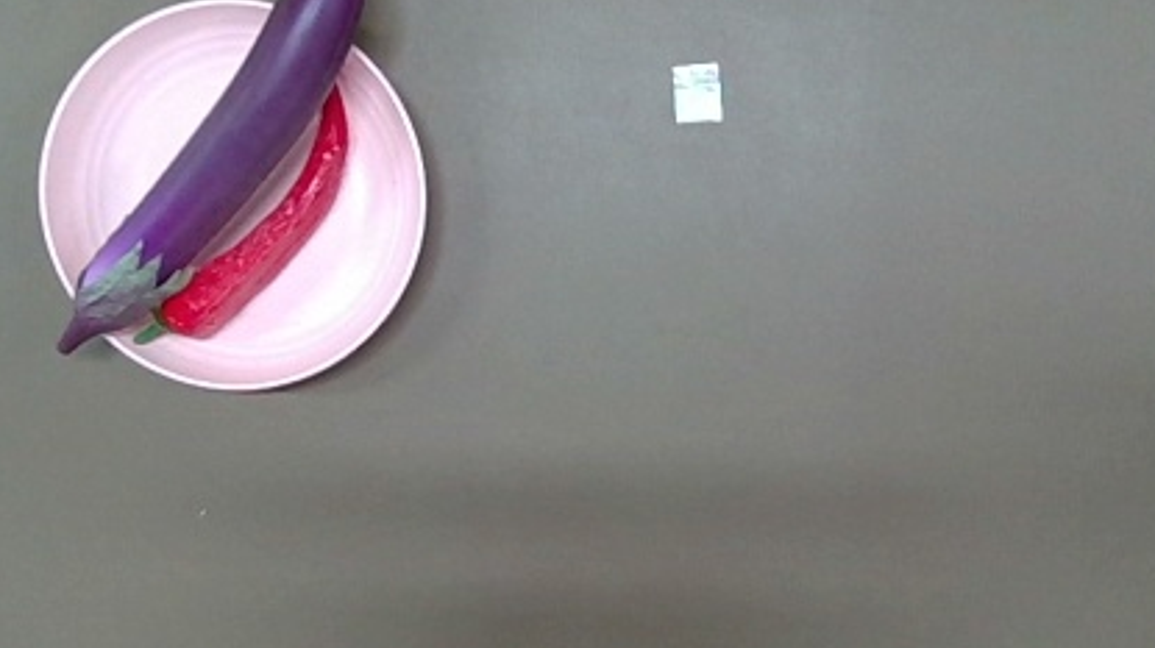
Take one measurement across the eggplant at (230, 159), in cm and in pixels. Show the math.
Physical size ≈ 4.0 cm
Opposite edges: (192, 133), (263, 183)
Size in the image = √((263 - 192)² + (183 - 133)²) = 87 px
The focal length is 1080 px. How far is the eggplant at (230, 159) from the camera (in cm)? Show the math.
Distance = focal length × physical size / size in the image = 1080 × 4.0 / 87 = 49.7 cm
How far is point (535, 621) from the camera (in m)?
0.59
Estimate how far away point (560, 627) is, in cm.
59.1
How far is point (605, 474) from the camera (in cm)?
58.3
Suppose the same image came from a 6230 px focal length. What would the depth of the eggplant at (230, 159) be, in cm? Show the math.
Distance = focal length × physical size / size in the image = 6230 × 4.0 / 87 = 286.4 cm
